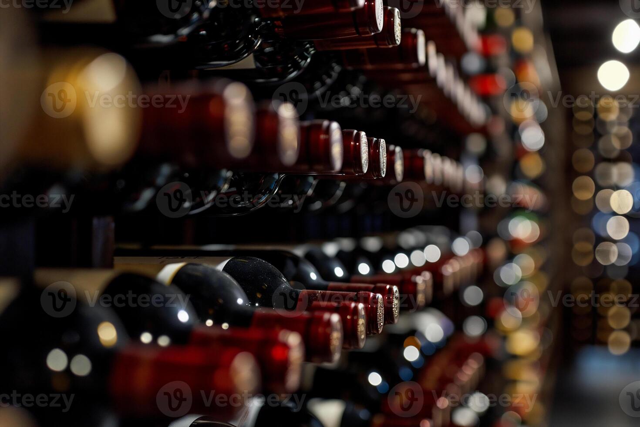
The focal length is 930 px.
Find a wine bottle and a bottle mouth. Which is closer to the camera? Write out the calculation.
Wine bottle: at (280, 276), depth ~ 64.9 cm
Bottle mouth: at (238, 120), depth ~ 41.3 cm
Compare the depths: 41.3 < 64.9
Closer to the camera: bottle mouth
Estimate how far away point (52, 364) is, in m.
0.447
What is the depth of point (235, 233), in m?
0.797
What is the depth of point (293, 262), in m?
0.703
